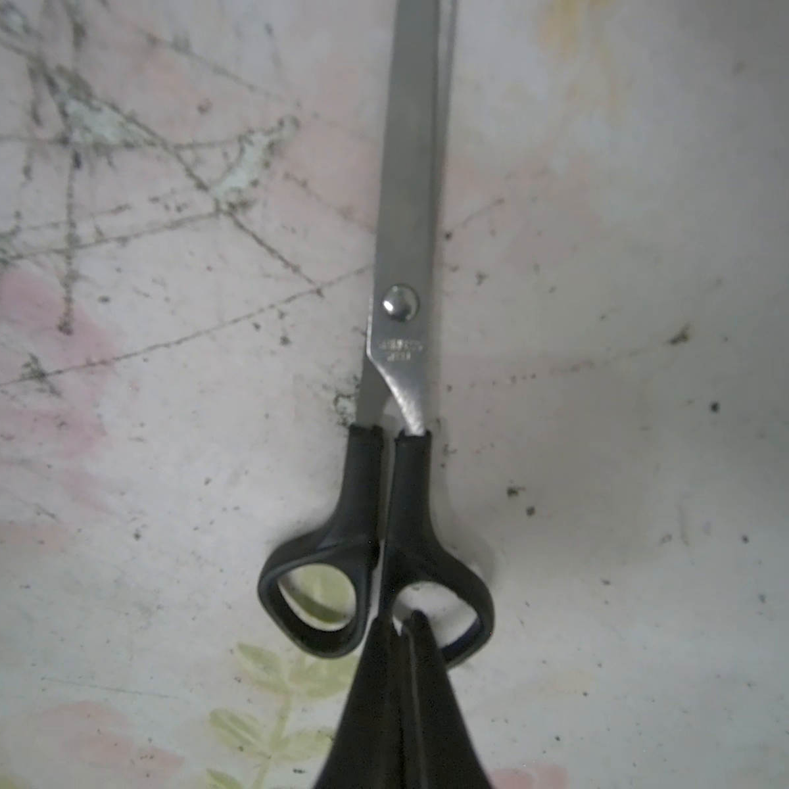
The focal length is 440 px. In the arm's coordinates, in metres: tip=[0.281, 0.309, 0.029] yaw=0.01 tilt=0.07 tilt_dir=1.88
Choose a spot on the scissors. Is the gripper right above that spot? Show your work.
Scissors: pixel (350, 538)
Going straight down, the gripper lands at: (397, 606)
Error right in the picture: about -0.011 m
Error up in the picture: about 0.018 m
Picture right, in the arm's axes = (cos(yaw), sin(yaw)) = (cos(0.01), sin(0.01)) = (1.000, 0.010)
Picture up, in the arm's axes = (-sin(yaw), cos(yaw)) = (-0.010, 1.000)
Move = error right * picture right + error up * picture up = -0.011 * (1.000, 0.010) + 0.018 * (-0.010, 1.000) = (-0.011, 0.018) m
Goal = tip + move = (0.281, 0.309) + (-0.011, 0.018) = (0.270, 0.327) m
Length of the move = sqrt((-0.011)^2 + 0.018^2) = 0.021 m
Lined up (within 0.02 m)? 0.021 >= 0.02, so no
